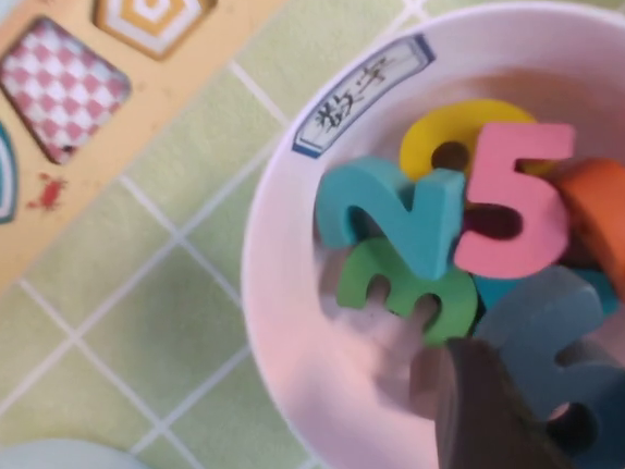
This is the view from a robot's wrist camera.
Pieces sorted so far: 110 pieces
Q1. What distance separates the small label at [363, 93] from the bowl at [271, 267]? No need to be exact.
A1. 2 in

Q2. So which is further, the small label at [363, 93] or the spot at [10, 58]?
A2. The spot at [10, 58]

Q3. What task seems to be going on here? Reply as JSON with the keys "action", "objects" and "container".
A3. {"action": "picking up or placing", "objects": "number-shaped pieces", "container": "bowl"}

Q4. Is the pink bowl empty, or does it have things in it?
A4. It has several colourful number-shaped pieces in it.

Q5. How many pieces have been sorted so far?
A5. 110 pieces

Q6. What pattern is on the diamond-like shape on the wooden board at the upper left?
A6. It has a pink and white checkered pattern.

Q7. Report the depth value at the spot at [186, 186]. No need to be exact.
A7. 8 in

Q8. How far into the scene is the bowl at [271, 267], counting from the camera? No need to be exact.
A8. 7 in

